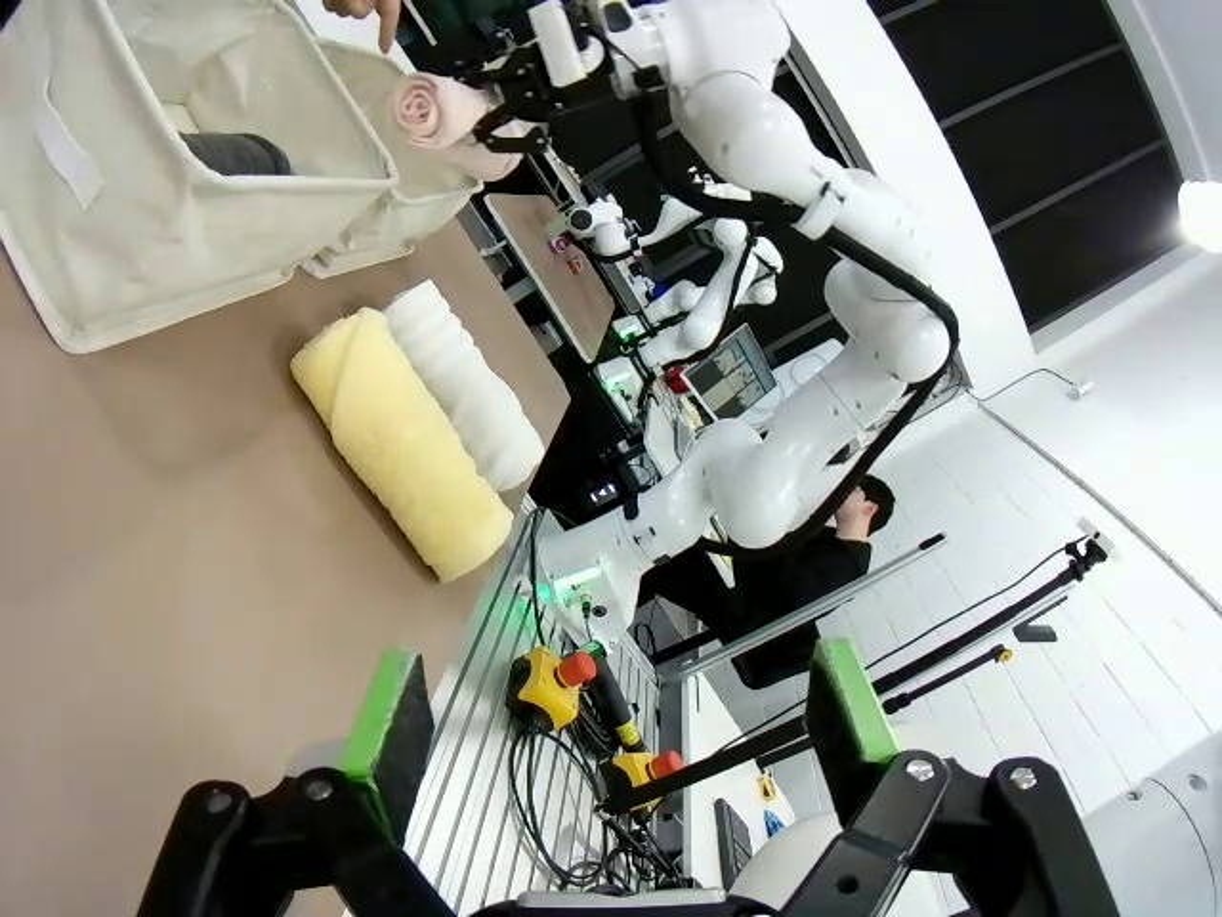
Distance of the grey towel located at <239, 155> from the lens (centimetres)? 40.7 centimetres or so.
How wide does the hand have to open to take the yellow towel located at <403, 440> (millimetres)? Something like 84 millimetres.
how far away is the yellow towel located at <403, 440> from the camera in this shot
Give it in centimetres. Estimated at 49.0 centimetres.
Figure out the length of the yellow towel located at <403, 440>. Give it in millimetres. Somewhere around 213 millimetres.
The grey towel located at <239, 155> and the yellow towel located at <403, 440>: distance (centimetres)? 24.4 centimetres
